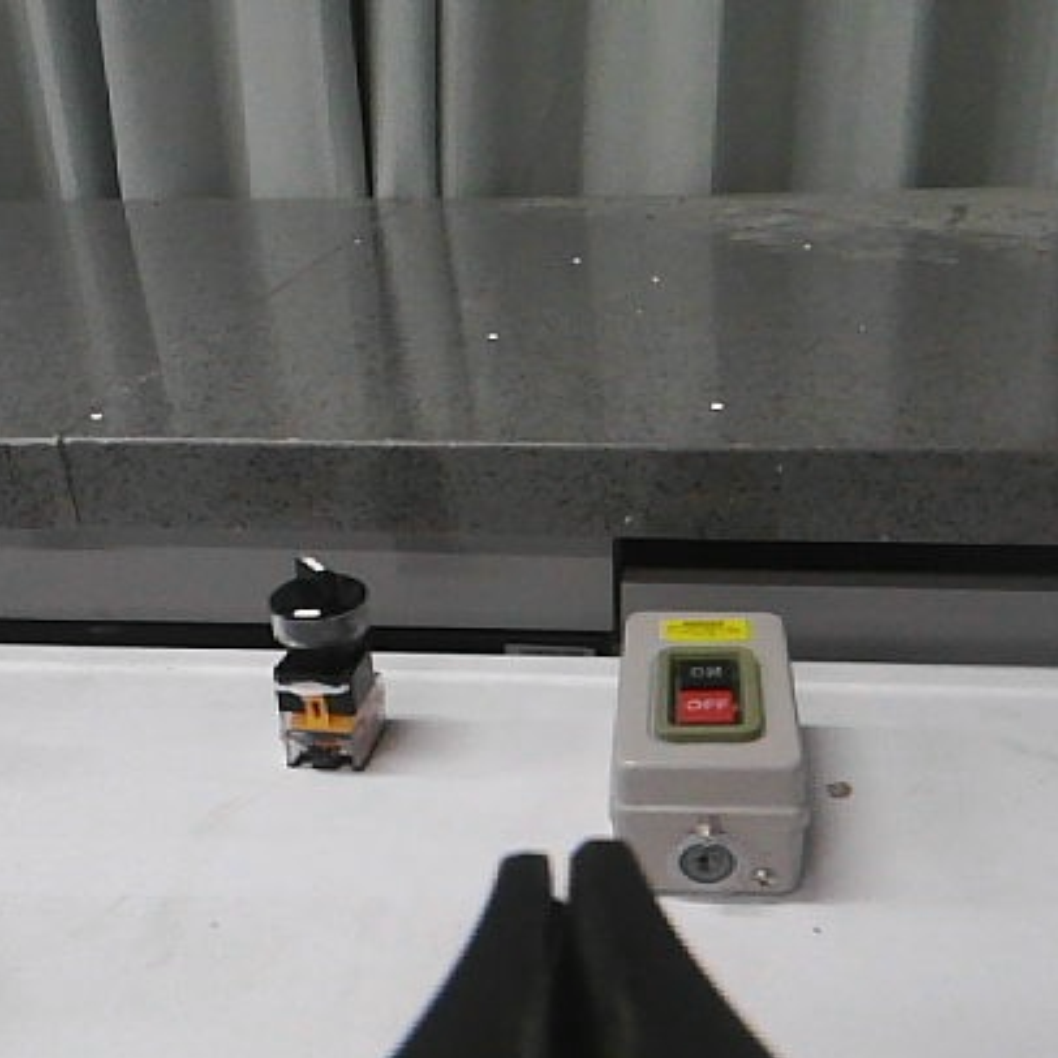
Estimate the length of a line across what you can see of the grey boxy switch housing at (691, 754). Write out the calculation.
Physical size ≈ 5.6 cm
Edge pixels: (613, 754), (803, 754)
Apparent size = 803 - 613 = 190 px
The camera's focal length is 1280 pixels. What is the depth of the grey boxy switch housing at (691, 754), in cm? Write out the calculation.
Distance from the camera = focal length * physical size / apparent size = 1280 * 5.6 / 190 = 37.7 cm
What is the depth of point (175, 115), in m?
1.080
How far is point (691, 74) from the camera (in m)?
1.023
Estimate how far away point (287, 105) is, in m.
1.045
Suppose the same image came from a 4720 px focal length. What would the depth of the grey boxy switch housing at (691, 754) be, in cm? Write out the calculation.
Distance from the camera = focal length * physical size / apparent size = 4720 * 5.6 / 190 = 139.1 cm
